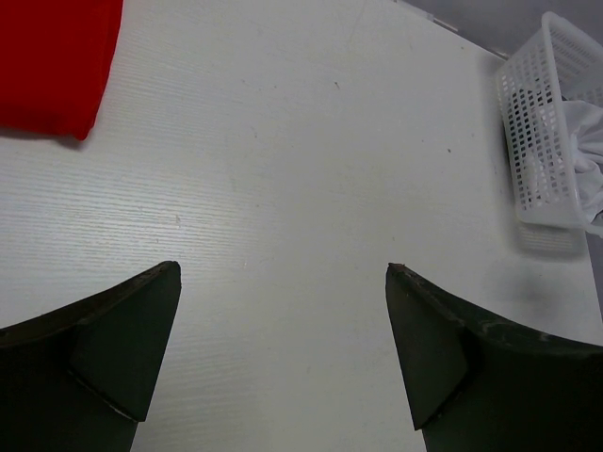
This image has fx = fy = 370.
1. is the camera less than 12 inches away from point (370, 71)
No
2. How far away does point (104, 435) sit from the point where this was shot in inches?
3.7 inches
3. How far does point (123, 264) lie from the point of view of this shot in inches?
11.7 inches
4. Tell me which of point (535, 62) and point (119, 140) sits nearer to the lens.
Point (119, 140)
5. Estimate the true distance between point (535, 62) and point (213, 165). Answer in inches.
20.7 inches
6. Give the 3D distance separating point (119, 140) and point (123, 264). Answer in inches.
4.1 inches
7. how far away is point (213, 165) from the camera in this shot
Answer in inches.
13.9 inches
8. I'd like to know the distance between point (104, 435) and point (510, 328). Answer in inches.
4.0 inches
